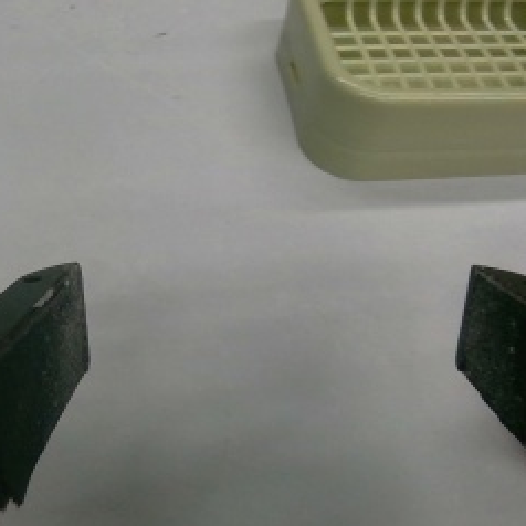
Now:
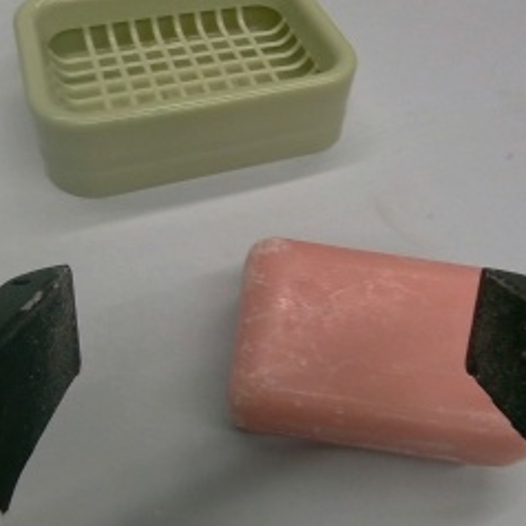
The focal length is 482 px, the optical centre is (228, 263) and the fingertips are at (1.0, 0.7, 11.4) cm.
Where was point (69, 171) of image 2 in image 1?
[339, 146]
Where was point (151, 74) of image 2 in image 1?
[418, 59]
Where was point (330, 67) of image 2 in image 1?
out of view
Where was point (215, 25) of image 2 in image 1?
[479, 18]
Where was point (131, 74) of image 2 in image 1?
[397, 56]
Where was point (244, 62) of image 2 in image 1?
[517, 61]
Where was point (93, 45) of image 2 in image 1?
[354, 21]
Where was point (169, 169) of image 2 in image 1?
[438, 162]
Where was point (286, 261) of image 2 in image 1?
out of view
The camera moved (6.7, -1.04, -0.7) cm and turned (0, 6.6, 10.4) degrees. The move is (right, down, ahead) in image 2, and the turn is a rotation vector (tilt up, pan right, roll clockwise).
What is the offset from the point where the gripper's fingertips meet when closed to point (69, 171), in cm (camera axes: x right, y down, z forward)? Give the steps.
In image 1: (339, 146)
Lens distortion: small
Corrected for the turn = (339, 146) rotated by (0, -6.6, -10.4) degrees = (260, 135)
Shift in x = 260 − 69 = 191 px
Pixels from centre = 260 − 228 = 32 px
Depth = (focal length × move right − pixels from centre × move ahead) / shift = (482 × 6.7 − 32 × (-0.7)) / 191 = (3229.4 − (-22.4)) / 191 = 3251.8 / 191 = 17.0 cm
Right of the camera = (x − centre x) × depth / focal length = (69 − 228) × 17.0 / 482 = -5.6 cm
Down from the camera = (y − centre y) × depth / focal length = (171 − 263) × 17.0 / 482 = -3.2 cm
Offset = (right, down, depth) − fingertips = (-5.6, -3.2, 17.0) − (1.0, 0.7, 11.4) = (-6.6, -3.9, 5.6) cm
Would closing now pinch that exact spot? no
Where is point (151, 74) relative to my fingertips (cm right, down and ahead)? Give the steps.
In image 1: (418, 59)
Lens distortion: small
Corrected for the turn = (418, 59) rotated by (0, -6.6, -10.4) degrees = (319, 41)
Shift in x = 319 − 151 = 168 px
Pixels from centre = 319 − 228 = 91 px
Depth = (focal length × move right − pixels from centre × move ahead) / shift = (482 × 6.7 − 91 × (-0.7)) / 168 = (3229.4 − (-63.7)) / 168 = 3293.1 / 168 = 19.6 cm
Right of the camera = (x − centre x) × depth / focal length = (151 − 228) × 19.6 / 482 = -3.1 cm
Down from the camera = (y − centre y) × depth / focal length = (74 − 263) × 19.6 / 482 = -7.7 cm
Offset = (right, down, depth) − fingertips = (-3.1, -7.7, 19.6) − (1.0, 0.7, 11.4) = (-4.1, -8.4, 8.2) cm
Would closing now pinch that exact spot? no
